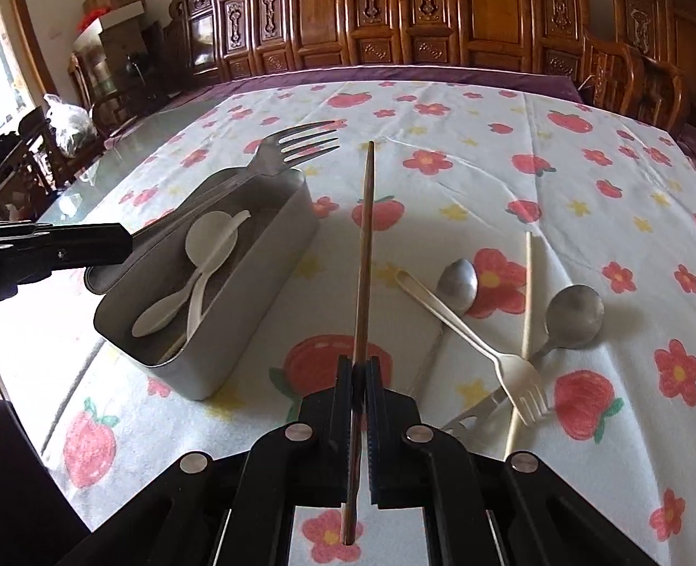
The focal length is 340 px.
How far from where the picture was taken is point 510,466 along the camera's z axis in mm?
63

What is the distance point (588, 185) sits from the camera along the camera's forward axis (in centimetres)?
29.9

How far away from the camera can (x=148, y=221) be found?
1.312 ft

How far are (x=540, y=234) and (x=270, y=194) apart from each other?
262 millimetres

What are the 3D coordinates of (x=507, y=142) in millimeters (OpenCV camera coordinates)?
(204, -182, 372)

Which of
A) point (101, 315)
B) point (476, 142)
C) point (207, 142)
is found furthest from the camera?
point (207, 142)

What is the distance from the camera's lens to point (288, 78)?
3.766ft

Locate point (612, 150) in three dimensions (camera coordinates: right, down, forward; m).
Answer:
(0.377, -0.190, 0.342)

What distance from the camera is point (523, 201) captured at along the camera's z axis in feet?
0.967

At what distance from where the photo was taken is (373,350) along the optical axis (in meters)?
0.224

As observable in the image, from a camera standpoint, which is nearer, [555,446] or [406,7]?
[555,446]

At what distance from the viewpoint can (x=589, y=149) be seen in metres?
0.346

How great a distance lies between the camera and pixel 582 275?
22.7cm

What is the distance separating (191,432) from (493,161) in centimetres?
40.0

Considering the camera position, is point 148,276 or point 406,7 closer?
point 148,276

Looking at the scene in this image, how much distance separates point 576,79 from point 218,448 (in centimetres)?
135.0

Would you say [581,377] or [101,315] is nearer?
[581,377]

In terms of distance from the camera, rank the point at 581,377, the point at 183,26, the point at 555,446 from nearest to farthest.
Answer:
the point at 555,446
the point at 581,377
the point at 183,26

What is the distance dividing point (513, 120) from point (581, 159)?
0.129 meters

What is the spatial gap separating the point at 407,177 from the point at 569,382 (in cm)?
26.0

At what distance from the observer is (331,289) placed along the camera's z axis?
0.870 feet

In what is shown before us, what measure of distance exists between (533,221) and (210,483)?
311mm

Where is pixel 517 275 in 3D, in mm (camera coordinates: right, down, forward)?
(134, -6, 241)
